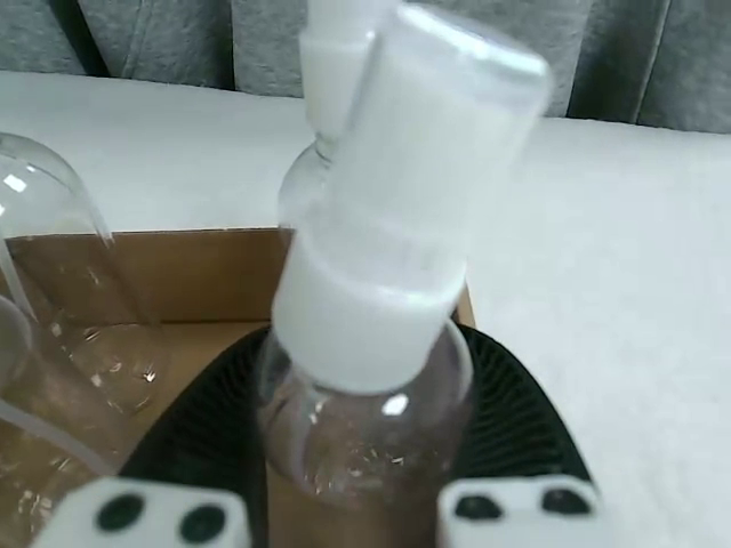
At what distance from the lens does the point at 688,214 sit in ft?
0.792

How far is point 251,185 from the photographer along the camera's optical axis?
0.860 ft

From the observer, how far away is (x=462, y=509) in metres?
0.074

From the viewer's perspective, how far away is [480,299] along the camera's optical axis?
21.2 cm

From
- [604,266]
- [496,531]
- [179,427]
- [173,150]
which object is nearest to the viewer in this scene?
[496,531]

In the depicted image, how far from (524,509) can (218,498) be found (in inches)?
1.72

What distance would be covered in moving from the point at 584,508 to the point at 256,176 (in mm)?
230

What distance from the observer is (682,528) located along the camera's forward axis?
0.153 m

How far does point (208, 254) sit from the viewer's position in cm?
16.7

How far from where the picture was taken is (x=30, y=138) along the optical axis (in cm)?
29.2

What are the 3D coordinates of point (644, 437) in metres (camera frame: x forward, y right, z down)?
(0.172, 0.089, 0.054)

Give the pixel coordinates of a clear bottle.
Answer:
(364, 413)

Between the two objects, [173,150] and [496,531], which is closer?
[496,531]

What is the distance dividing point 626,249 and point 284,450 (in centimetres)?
18.6

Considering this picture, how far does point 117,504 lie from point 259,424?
31mm

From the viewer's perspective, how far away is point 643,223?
0.780 ft

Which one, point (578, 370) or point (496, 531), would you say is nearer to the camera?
point (496, 531)

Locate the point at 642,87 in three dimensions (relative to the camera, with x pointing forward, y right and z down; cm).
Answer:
(27.3, 14.0, -9.9)
